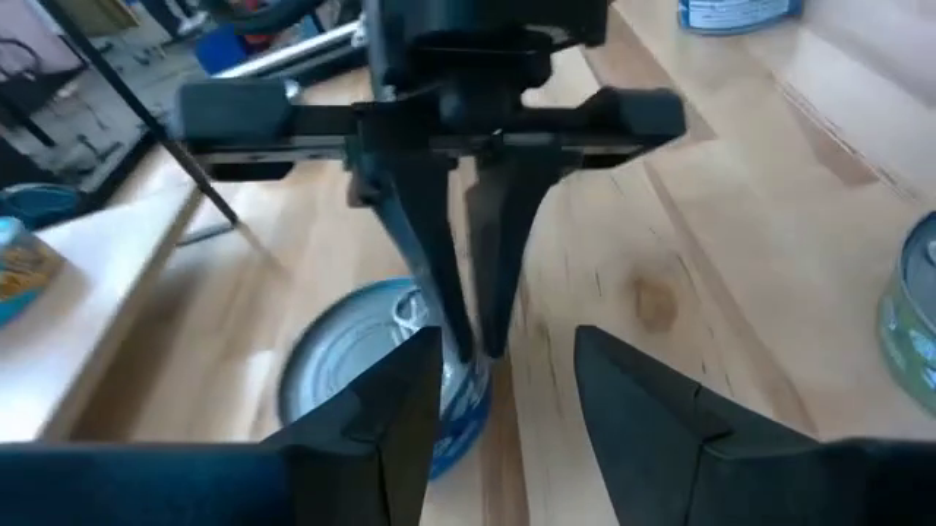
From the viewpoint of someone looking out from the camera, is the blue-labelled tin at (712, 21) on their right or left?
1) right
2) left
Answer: 1
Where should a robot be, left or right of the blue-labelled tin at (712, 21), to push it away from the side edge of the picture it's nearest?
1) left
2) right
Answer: 2
